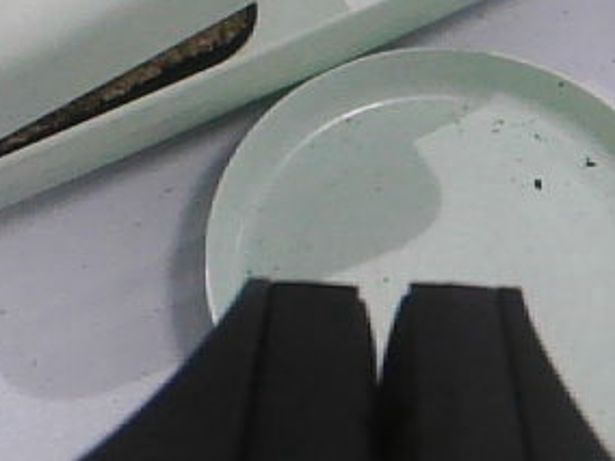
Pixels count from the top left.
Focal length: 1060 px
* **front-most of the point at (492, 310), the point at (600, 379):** the point at (492, 310)
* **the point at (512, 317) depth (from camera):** 11 centimetres
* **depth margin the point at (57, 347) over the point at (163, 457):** 30 centimetres
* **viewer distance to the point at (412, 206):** 41 centimetres
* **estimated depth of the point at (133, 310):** 39 centimetres
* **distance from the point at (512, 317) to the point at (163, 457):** 4 centimetres
